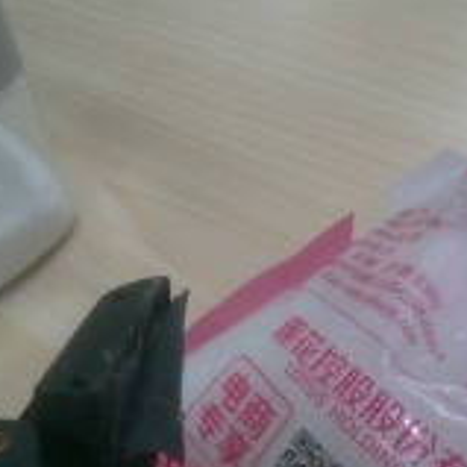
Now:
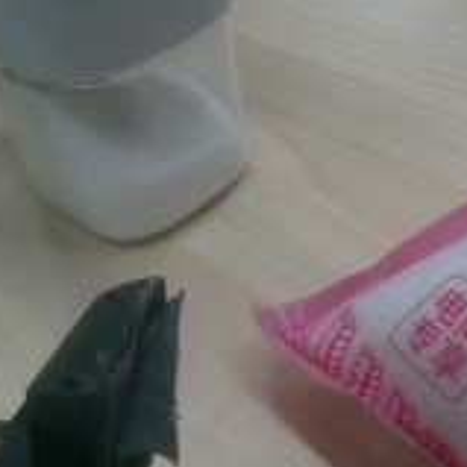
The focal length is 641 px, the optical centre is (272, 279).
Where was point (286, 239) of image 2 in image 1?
hidden
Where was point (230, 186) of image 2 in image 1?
[53, 248]
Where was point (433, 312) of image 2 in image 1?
[219, 397]
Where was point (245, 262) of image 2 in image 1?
[66, 331]
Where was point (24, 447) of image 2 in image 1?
on the gripper
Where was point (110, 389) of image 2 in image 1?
on the gripper
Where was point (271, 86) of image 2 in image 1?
[106, 132]
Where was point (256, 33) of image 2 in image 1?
[95, 73]
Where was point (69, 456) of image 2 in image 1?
on the gripper
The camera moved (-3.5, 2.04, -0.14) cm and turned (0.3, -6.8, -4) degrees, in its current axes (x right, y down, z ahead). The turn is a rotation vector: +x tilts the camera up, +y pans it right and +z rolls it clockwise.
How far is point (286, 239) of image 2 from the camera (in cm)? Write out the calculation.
Match in image 1: hidden, so can't triangulate
Estimated depth ≈ 22.9 cm
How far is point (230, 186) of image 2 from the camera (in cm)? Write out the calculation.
Match in image 1: (53, 248)
Lens distortion: small
With the camera's turn undone = (53, 248) rotated by (-0.3, 6.8, 4) degrees = (137, 240)
Disparity in x = 137 - 230 = -93 px
Pixels from centre = 137 - 272 = -135 px
Depth = (focal length · move right - pixels from centre · move ahead) / disparity = (641 · (-3.5) - (-135) · (-0.14)) / (-93) = (-2243.5 - 18.9) / (-93) = -2262.4 / (-93) = 24.3 cm
